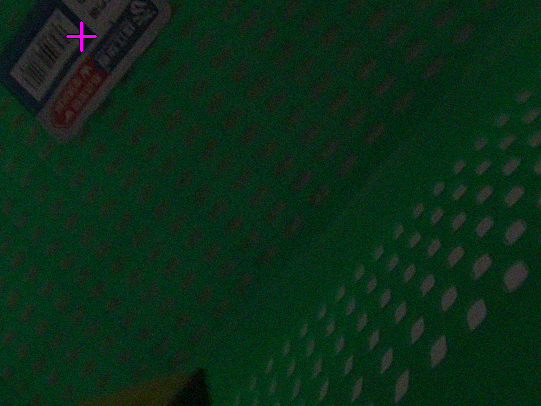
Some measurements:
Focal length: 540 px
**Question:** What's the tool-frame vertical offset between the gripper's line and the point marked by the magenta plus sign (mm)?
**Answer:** 44 up

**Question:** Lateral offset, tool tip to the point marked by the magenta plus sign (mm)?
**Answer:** 82 to the left

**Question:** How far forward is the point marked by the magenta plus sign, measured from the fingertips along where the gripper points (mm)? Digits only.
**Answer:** 105

